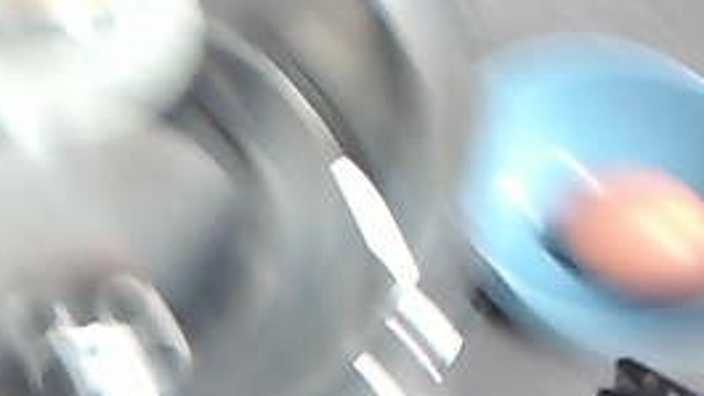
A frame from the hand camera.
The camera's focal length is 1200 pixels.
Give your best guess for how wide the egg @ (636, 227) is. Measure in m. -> A gripper closing on the egg @ (636, 227) needs an opening of about 0.056m.
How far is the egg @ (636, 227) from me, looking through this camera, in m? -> The estimated depth of the egg @ (636, 227) from the camera is 0.431m.
